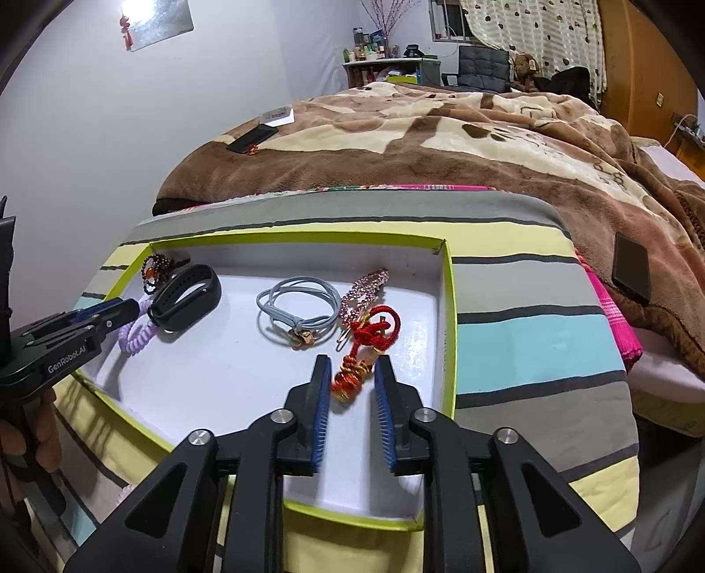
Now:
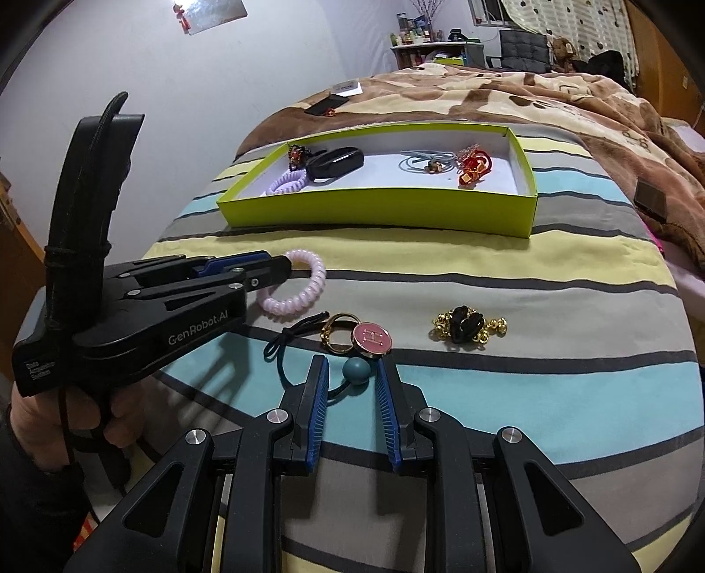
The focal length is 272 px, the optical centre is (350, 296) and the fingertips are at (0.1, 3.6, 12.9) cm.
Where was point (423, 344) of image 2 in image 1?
out of view
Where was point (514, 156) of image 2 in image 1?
[443, 296]
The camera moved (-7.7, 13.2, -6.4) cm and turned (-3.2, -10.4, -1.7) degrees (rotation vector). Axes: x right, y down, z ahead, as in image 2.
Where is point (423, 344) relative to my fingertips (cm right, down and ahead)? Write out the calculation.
In image 1: out of view, so can't triangulate
Depth: about 12.9 cm
Right of the camera: about 3.6 cm
Down from the camera: about 2.4 cm
Offset = (right, down, depth) - fingertips = (3.6, 2.4, 12.9) - (0.1, 3.6, 12.9) = (3.5, -1.2, 0.0) cm
Between the fingers? maybe
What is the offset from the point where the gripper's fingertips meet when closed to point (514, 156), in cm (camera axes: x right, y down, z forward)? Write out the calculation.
In image 1: (443, 296)
Lens distortion: too large to triangulate
Depth: about 19.4 cm
Right of the camera: about 15.3 cm
Down from the camera: about -13.0 cm
Offset = (right, down, depth) - fingertips = (15.3, -13.0, 19.4) - (0.1, 3.6, 12.9) = (15.2, -16.6, 6.5) cm
Between the fingers? no
